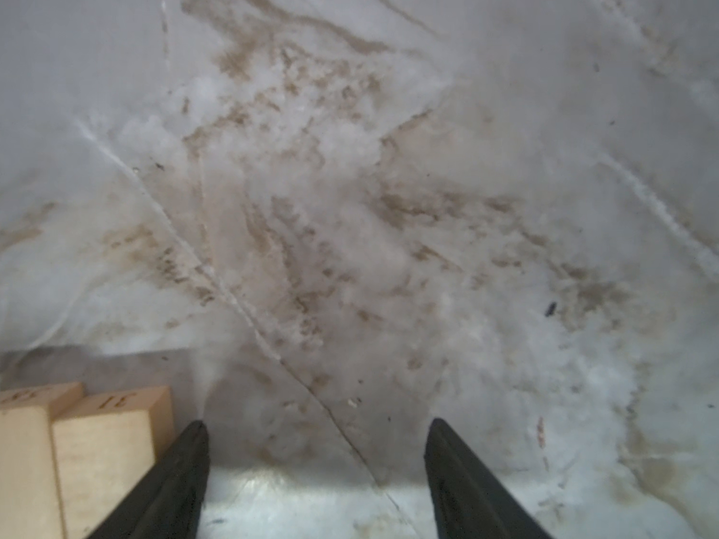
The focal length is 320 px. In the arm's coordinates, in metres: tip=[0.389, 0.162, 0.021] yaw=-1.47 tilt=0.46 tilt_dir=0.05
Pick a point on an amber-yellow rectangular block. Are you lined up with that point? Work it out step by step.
Amber-yellow rectangular block: at (5, 474)
Spot straight below the gripper: (314, 428)
Offset right in the picture ≈ -0.077 m
Offset up in the picture ≈ 0.000 m
Picture right, in the arm's axes = (cos(yaw), sin(yaw)) = (cos(-1.47), sin(-1.47)) = (0.101, -0.995)
Picture up, in the arm's axes = (-sin(yaw), cos(yaw)) = (0.995, 0.101)
Move = offset right * picture right + offset up * picture up = -0.077 * (0.101, -0.995) + 0.000 * (0.995, 0.101) = (-0.008, 0.077) m
Goal = tip + move = (0.389, 0.162) + (-0.008, 0.077) = (0.381, 0.239) m
Length of the move = sqrt((-0.008)^2 + 0.077^2) = 0.077 m
Lined up (within 0.02 m)? 0.077 >= 0.02, so no
